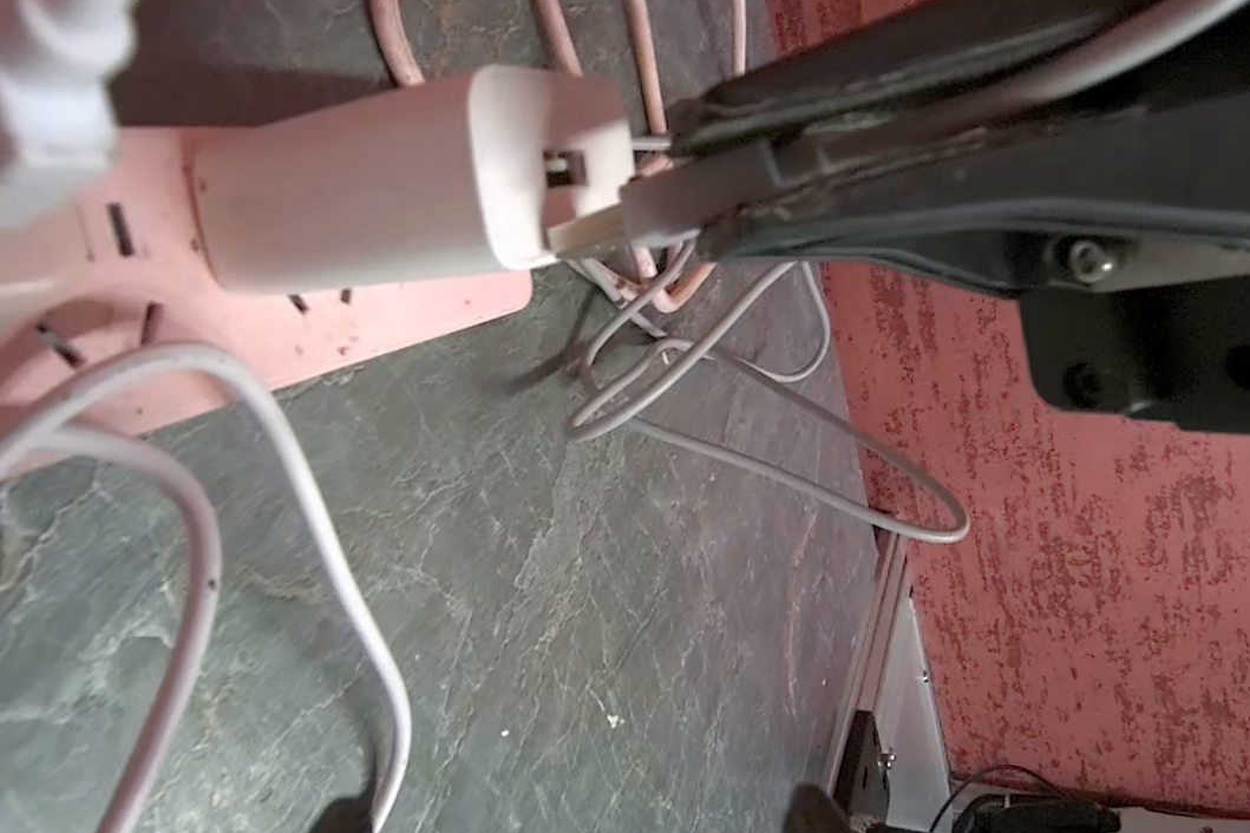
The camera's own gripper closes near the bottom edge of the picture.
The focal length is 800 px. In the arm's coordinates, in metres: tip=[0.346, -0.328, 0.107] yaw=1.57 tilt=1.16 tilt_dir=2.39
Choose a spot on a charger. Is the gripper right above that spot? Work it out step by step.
Charger: at (385, 198)
Going straight down, the gripper lands at: (141, 755)
Gap right in the image: about -0.017 m (measured parallel to the ground, though from here the point appears right of the landing spot)
Gap up in the image: about 0.075 m
Image right, in the arm's axes = (cos(yaw), sin(yaw)) = (cos(1.57), sin(1.57)) = (0.001, 1.000)
Image up, in the arm's axes = (-sin(yaw), cos(yaw)) = (-1.000, 0.001)
Move = gap right * image right + gap up * image up = -0.017 * (0.001, 1.000) + 0.075 * (-1.000, 0.001) = (-0.075, -0.017) m
New position = tip + move = (0.346, -0.328) + (-0.075, -0.017) = (0.271, -0.345) m
Distance to move = sqrt((-0.075)^2 + (-0.017)^2) = 0.077 m
Lined up (within 0.02 m)? 0.077 >= 0.02, so no
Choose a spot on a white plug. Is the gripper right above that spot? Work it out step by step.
White plug: at (588, 235)
Going straight down, the gripper lands at: (141, 755)
Gap right in the image: about 0.000 m
Gap up in the image: about 0.071 m
Image right, in the arm's axes = (cos(yaw), sin(yaw)) = (cos(1.57), sin(1.57)) = (0.001, 1.000)
Image up, in the arm's axes = (-sin(yaw), cos(yaw)) = (-1.000, 0.001)
Move = gap right * image right + gap up * image up = 0.000 * (0.001, 1.000) + 0.071 * (-1.000, 0.001) = (-0.071, 0.000) m
New position = tip + move = (0.346, -0.328) + (-0.071, 0.000) = (0.275, -0.328) m
Distance to move = sqrt((-0.071)^2 + 0.000^2) = 0.071 m
Lined up (within 0.02 m)? 0.071 >= 0.02, so no
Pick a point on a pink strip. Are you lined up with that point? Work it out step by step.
Pink strip: at (332, 327)
Going straight down, the gripper lands at: (141, 755)
Gap right in the image: about 0.011 m
Gap up in the image: about 0.073 m
Image right, in the arm's axes = (cos(yaw), sin(yaw)) = (cos(1.57), sin(1.57)) = (0.001, 1.000)
Image up, in the arm's axes = (-sin(yaw), cos(yaw)) = (-1.000, 0.001)
Move = gap right * image right + gap up * image up = 0.011 * (0.001, 1.000) + 0.073 * (-1.000, 0.001) = (-0.073, 0.011) m
New position = tip + move = (0.346, -0.328) + (-0.073, 0.011) = (0.273, -0.317) m
Distance to move = sqrt((-0.073)^2 + 0.011^2) = 0.074 m
Lined up (within 0.02 m)? 0.074 >= 0.02, so no
